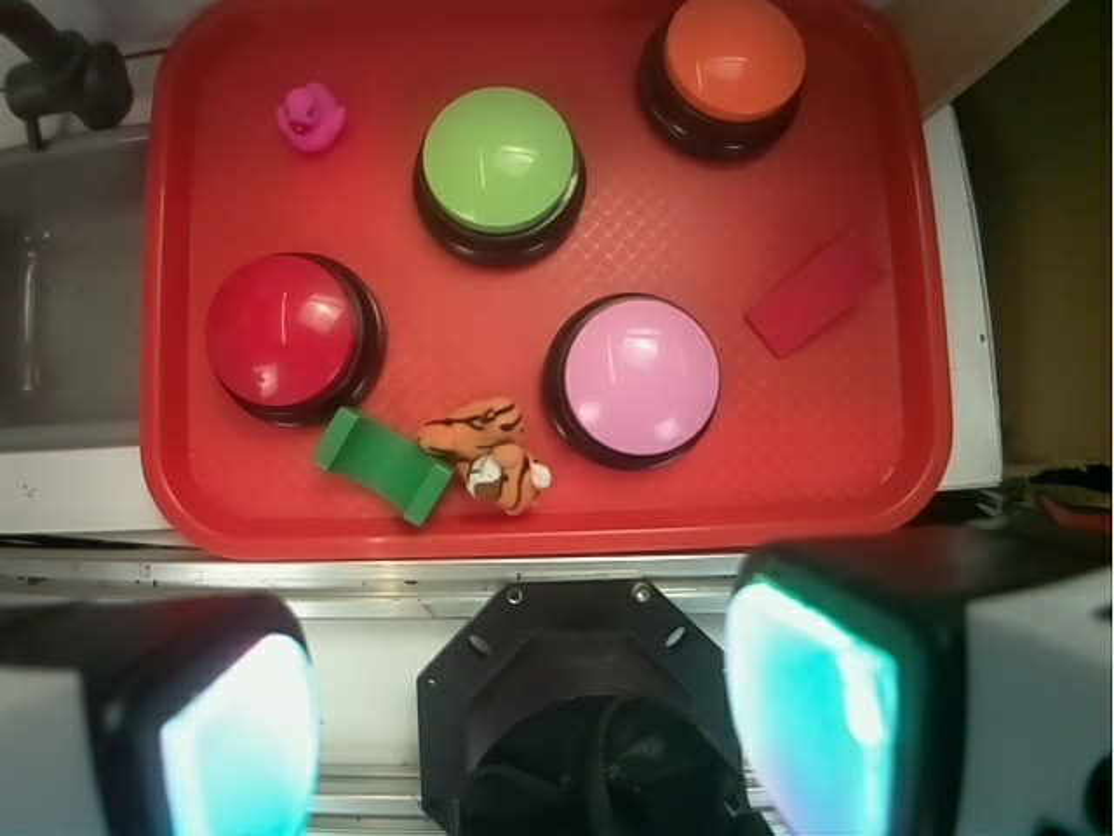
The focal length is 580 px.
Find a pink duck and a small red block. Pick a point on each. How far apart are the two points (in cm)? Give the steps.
Pink duck: at (308, 117), depth ~ 27.7 cm
Small red block: at (813, 293), depth ~ 29.4 cm
Gap across the image ~ 27.1 cm
Depth gap = 29.4 - 27.7 = 1.7 cm
Distance = sqrt(gap across the image**2 + depth gap**2) = sqrt(27.1**2 + 1.7**2) = 27.2 cm
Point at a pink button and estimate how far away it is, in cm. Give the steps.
Position in the image: (636, 377)
Opposite edges: (543, 382), (719, 382)
Span in the image = 719 - 543 = 176 px
Actual span ~ 8.1 cm
Depth = focal length * actual span / span in the image = 580 * 8.1 / 176 = 26.7 cm
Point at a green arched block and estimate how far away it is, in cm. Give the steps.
Position in the image: (378, 464)
Opposite edges: (328, 430), (439, 499)
Span in the image = sqrt((439 - 328)**2 + (499 - 430)**2) = 131 px
Actual span ~ 5.9 cm
Depth = focal length * actual span / span in the image = 580 * 5.9 / 131 = 26.1 cm
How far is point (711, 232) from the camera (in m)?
0.299
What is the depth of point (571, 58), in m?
0.301
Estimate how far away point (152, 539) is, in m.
0.283
